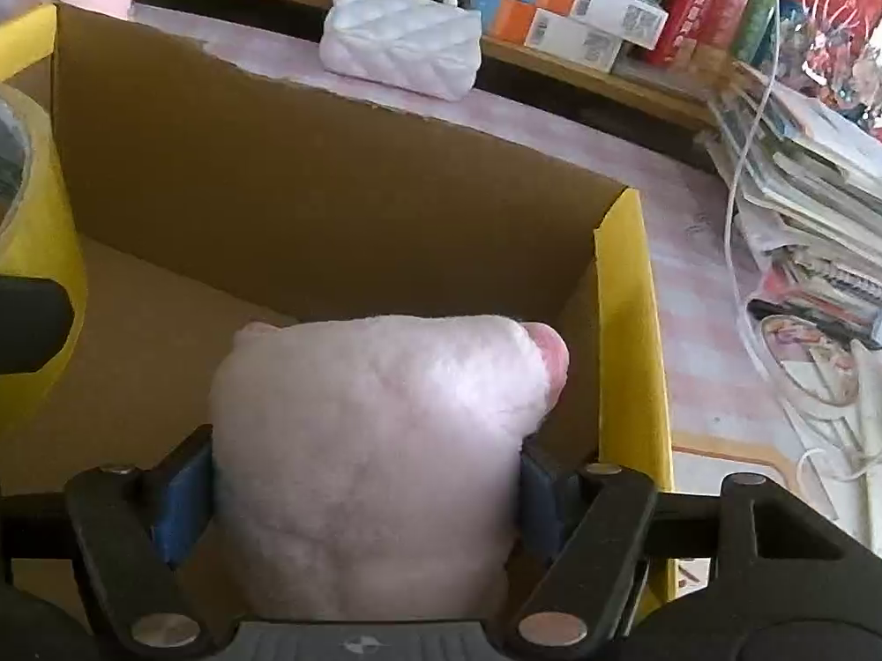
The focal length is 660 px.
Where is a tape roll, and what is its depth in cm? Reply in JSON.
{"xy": [45, 191], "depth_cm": 12.4}
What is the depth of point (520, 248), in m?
0.246
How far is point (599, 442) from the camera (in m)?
0.162
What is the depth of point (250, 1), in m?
0.590
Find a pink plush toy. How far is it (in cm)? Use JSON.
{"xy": [371, 429], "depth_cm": 10.6}
